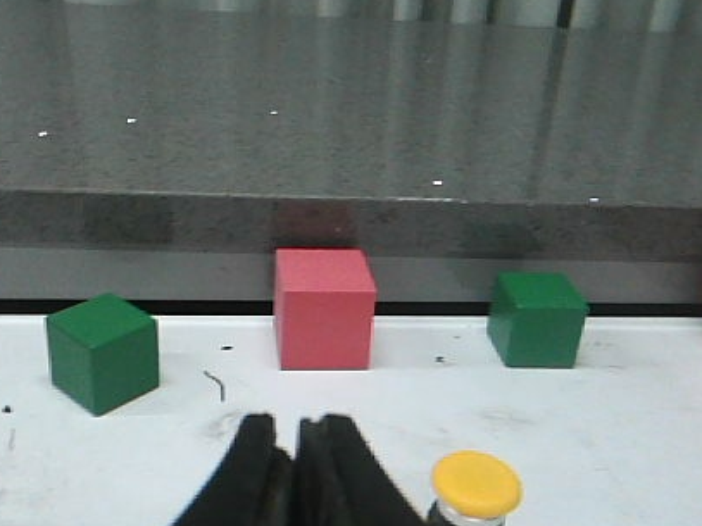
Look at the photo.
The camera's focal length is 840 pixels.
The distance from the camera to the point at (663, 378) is 583 mm.
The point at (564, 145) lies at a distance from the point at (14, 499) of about 510 mm.
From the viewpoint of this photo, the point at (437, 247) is 605 mm away.
